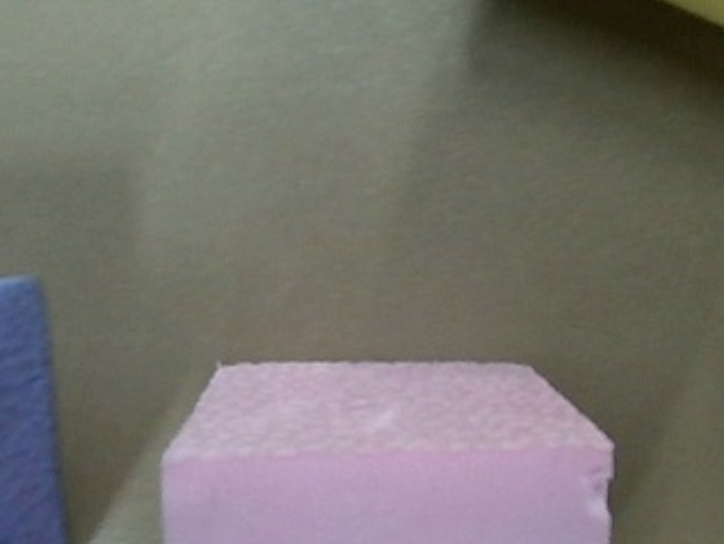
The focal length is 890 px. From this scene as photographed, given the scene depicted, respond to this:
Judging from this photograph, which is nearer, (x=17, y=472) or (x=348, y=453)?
(x=348, y=453)

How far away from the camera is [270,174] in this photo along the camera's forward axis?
171 millimetres

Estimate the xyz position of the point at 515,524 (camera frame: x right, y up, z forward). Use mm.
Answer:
(20, -33, 115)

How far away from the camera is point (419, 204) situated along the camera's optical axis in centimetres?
17.2

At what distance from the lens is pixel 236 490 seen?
11.3 centimetres

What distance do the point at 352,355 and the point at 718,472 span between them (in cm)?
7.9

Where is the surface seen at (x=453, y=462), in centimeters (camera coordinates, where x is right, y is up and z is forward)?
(1.2, -2.5, 11.4)

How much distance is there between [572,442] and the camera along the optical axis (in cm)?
11.7

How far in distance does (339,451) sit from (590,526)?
35mm

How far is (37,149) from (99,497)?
0.067m

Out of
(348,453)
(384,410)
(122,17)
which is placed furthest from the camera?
(122,17)

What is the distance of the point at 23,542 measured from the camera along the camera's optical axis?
15.5 cm

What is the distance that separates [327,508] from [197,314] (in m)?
0.069

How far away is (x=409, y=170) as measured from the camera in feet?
0.561

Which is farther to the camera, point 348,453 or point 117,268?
point 117,268

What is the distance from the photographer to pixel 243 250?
0.565 ft

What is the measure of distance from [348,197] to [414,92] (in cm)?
2.4

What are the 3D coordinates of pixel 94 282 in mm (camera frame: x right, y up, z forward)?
(-50, -2, 172)

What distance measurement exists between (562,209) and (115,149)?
3.40 inches

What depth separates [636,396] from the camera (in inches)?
6.91

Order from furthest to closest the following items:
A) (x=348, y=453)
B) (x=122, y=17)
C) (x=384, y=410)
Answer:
(x=122, y=17) > (x=384, y=410) > (x=348, y=453)

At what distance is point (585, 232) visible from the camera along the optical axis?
173 mm
